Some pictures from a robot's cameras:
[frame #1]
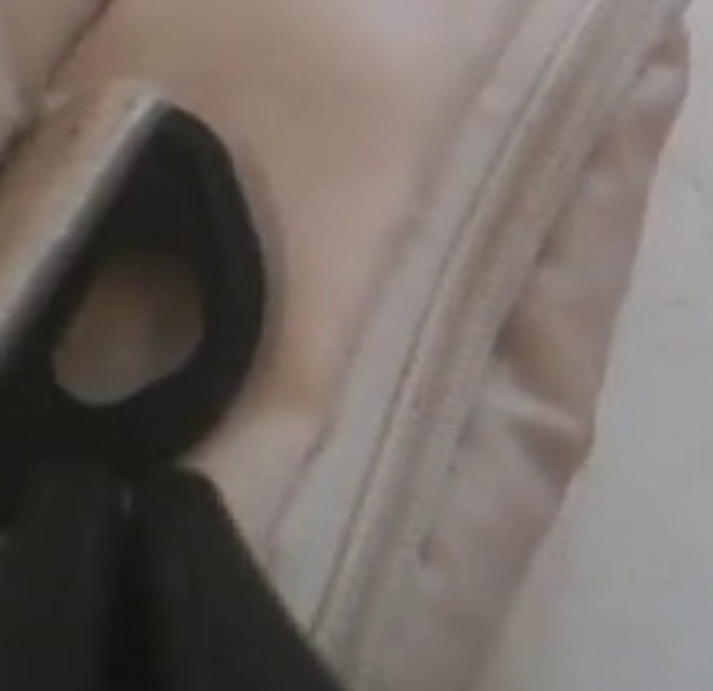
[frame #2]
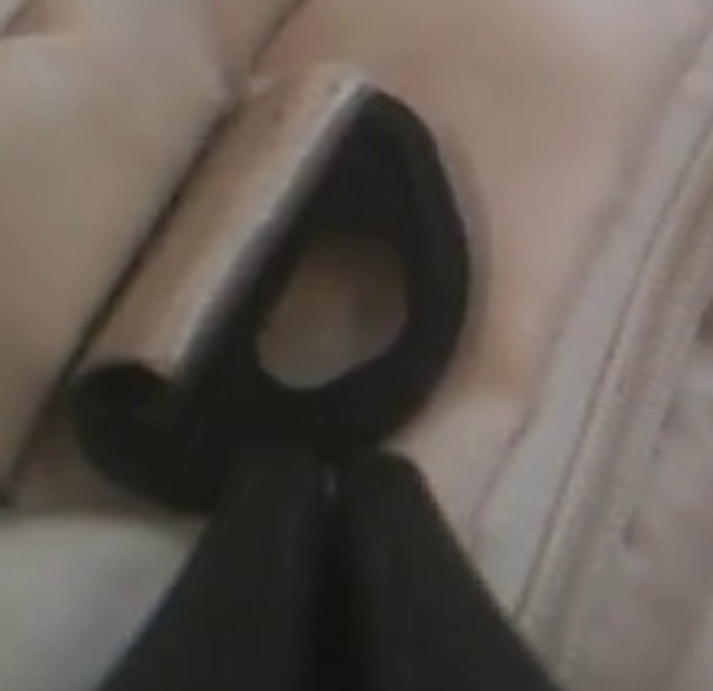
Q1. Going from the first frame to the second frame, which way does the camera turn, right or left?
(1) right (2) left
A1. 2

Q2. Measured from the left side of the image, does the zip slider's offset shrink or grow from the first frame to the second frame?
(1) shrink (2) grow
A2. 2

